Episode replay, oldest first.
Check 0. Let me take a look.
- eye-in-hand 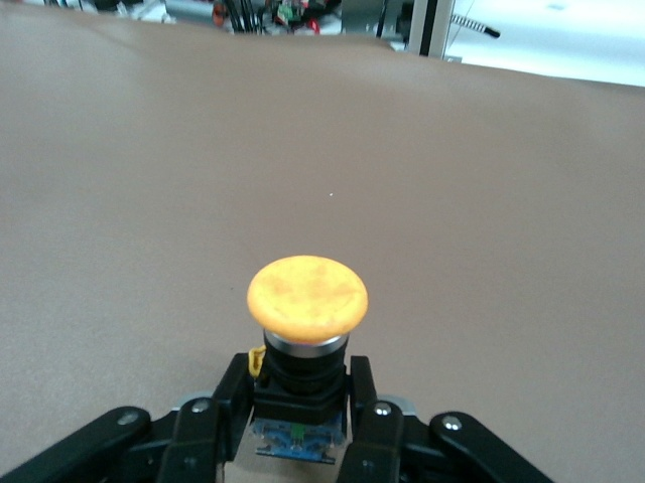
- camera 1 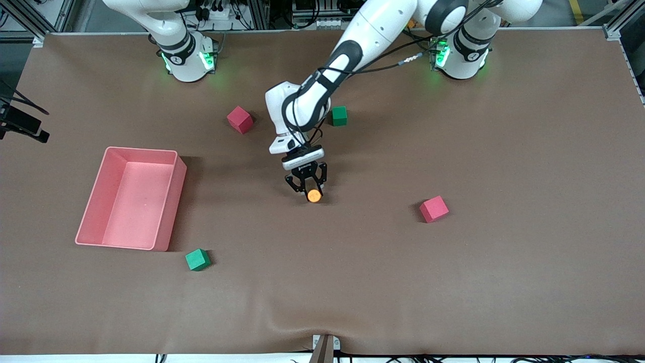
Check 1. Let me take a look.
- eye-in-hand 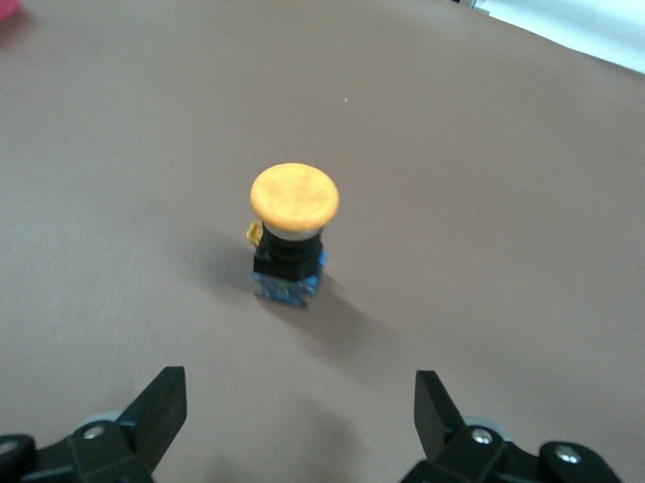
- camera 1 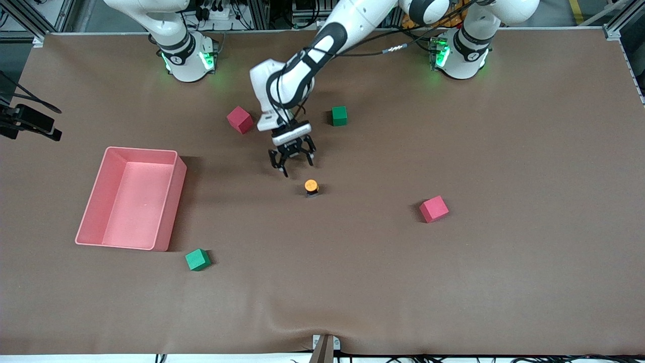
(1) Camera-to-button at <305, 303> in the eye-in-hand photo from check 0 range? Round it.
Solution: Roughly 12 cm.
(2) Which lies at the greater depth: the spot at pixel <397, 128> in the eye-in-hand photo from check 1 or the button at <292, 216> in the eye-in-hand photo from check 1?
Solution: The spot at pixel <397, 128> in the eye-in-hand photo from check 1.
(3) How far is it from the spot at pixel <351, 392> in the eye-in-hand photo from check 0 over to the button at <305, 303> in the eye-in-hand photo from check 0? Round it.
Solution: Roughly 4 cm.
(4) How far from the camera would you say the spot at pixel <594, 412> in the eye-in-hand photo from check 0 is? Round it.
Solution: Roughly 18 cm.
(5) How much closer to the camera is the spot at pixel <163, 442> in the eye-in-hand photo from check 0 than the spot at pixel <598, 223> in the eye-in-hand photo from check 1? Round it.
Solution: 19 cm.
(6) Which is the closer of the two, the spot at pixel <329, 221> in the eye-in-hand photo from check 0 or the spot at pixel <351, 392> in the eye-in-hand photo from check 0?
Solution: The spot at pixel <351, 392> in the eye-in-hand photo from check 0.
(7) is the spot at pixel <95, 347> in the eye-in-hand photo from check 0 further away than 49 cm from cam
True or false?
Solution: False.
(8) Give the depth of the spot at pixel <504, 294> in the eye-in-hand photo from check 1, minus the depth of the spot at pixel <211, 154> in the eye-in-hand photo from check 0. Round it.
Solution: -9 cm.
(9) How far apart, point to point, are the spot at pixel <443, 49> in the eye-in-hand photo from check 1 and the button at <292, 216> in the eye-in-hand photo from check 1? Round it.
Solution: Roughly 36 cm.
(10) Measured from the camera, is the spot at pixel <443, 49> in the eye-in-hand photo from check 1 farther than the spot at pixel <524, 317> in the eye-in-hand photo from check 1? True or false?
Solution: True.
